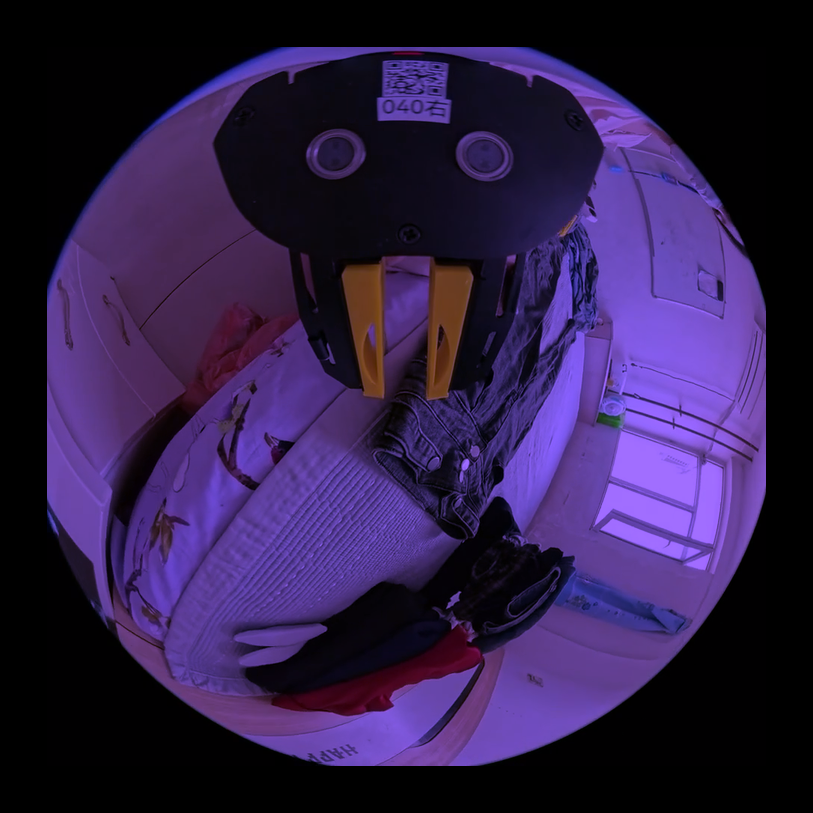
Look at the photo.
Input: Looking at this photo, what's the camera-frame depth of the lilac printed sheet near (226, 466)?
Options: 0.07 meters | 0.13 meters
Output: 0.13 meters
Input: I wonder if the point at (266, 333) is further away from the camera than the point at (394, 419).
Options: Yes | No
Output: Yes
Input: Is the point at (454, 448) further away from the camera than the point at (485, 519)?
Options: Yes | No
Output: No
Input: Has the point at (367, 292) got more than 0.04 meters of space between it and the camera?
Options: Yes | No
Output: Yes
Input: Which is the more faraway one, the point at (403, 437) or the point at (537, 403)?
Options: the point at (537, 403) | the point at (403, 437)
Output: the point at (537, 403)
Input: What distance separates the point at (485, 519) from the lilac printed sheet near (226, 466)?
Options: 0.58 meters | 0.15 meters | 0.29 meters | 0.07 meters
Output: 0.58 meters
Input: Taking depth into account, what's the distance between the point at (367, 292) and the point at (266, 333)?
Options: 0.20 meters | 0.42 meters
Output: 0.42 meters
